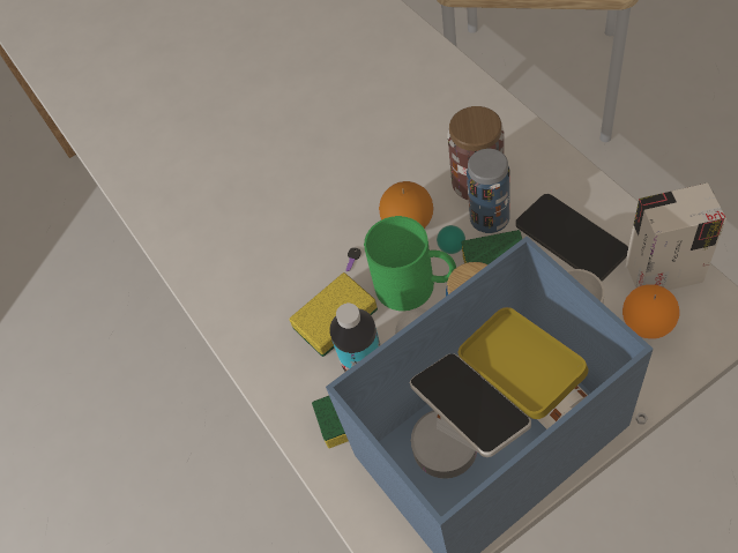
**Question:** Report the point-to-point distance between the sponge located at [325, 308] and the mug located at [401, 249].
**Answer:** It comes to 0.14m.

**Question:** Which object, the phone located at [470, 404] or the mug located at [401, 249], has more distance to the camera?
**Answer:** The mug.

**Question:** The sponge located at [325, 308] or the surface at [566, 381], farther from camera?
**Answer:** The sponge located at [325, 308] is the farther one.

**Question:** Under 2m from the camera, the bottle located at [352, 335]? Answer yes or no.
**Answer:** yes

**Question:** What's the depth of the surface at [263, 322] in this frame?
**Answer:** Roughly 1.28m.

